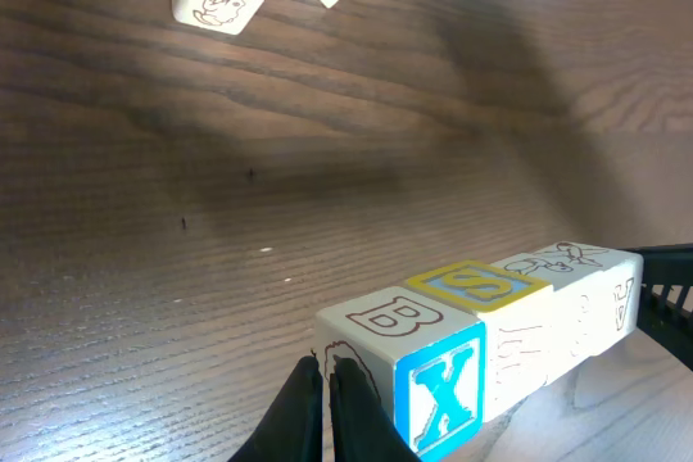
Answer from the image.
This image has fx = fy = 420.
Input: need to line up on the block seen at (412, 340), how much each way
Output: 0.019 m to the right; 0.013 m up
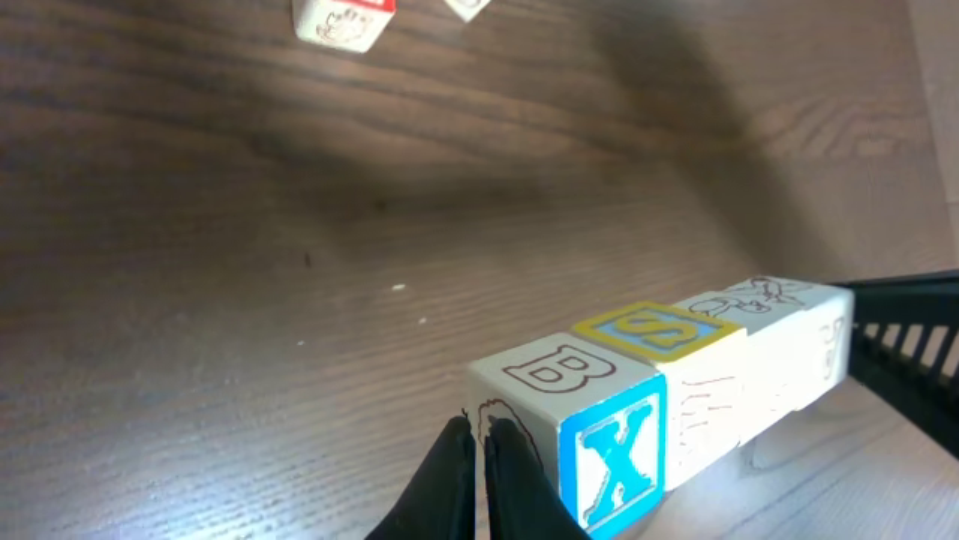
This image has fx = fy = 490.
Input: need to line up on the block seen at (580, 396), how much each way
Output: 0.019 m to the right; 0.013 m up
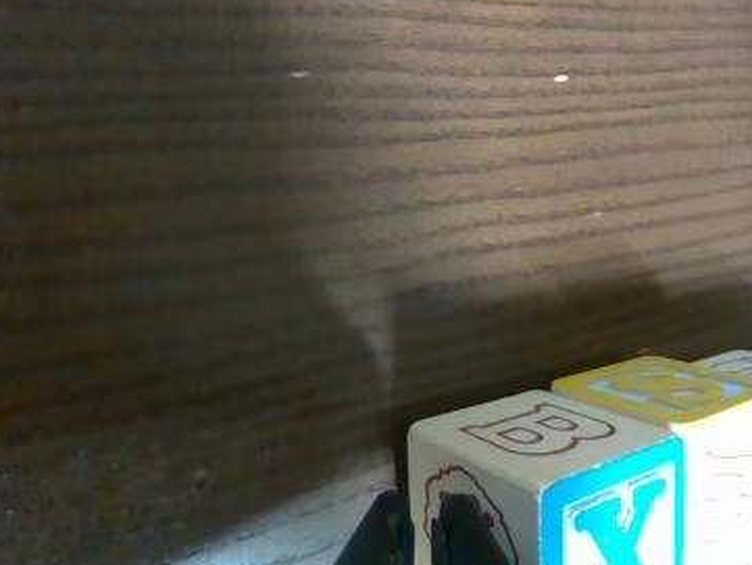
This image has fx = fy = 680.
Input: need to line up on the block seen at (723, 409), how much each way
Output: 0.046 m to the right; 0.010 m up
